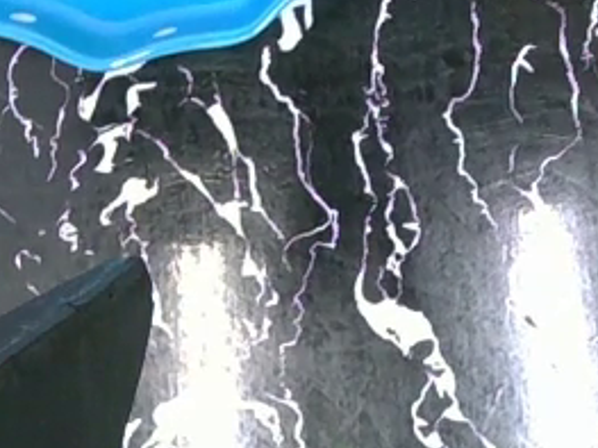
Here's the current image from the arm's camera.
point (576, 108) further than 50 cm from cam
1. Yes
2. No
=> 2.
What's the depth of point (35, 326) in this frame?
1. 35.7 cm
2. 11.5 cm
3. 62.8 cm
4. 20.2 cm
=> 2.
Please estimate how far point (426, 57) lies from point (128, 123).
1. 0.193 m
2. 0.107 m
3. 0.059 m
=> 2.
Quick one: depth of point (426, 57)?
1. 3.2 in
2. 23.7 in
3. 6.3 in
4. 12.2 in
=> 4.
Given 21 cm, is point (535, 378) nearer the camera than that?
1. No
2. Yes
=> 1.
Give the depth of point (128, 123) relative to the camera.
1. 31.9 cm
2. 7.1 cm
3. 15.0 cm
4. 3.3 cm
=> 1.
